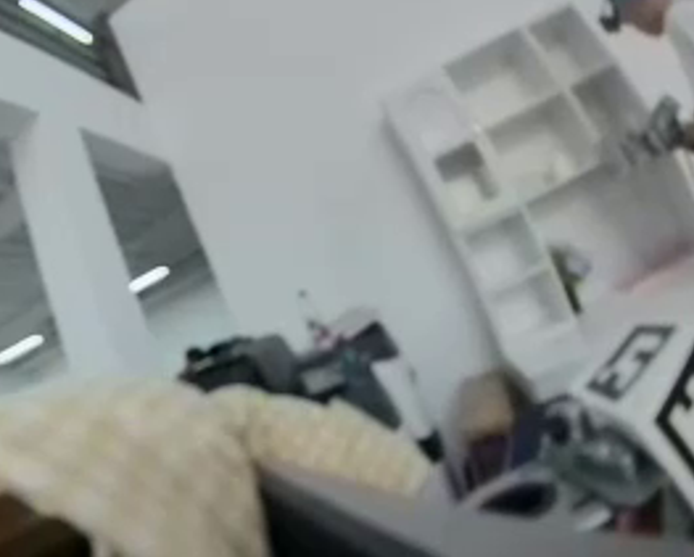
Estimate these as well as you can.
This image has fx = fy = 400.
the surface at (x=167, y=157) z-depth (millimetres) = 2093
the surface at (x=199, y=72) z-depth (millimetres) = 2060
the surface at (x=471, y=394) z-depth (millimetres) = 1607
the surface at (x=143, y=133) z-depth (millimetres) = 1923
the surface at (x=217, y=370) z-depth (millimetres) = 650
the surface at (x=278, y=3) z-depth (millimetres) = 1972
